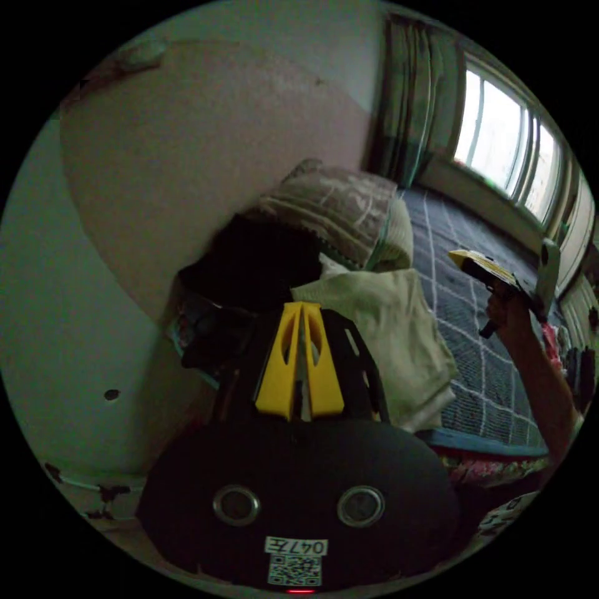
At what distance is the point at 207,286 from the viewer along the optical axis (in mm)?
381

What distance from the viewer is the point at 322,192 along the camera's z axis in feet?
1.444

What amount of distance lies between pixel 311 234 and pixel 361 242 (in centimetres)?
13.1

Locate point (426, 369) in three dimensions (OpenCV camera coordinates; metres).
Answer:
(0.233, 0.123, 0.266)

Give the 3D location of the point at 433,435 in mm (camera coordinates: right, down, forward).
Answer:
(282, 282, 244)

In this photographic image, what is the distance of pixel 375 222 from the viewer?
43.9 cm

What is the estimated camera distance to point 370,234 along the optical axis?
42.3cm

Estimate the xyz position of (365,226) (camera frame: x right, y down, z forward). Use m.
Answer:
(0.170, -0.210, 0.425)

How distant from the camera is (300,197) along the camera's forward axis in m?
0.434

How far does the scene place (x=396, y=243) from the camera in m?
0.450

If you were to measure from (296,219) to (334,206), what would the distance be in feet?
0.374

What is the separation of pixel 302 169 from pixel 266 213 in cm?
36.8

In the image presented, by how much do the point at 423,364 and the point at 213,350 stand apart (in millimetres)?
408

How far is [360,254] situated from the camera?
419 mm

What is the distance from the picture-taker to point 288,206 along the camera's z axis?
0.424 m

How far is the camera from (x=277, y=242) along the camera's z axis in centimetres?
40.5

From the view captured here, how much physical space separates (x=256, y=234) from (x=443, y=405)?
1.952 feet

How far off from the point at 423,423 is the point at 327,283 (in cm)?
35.4
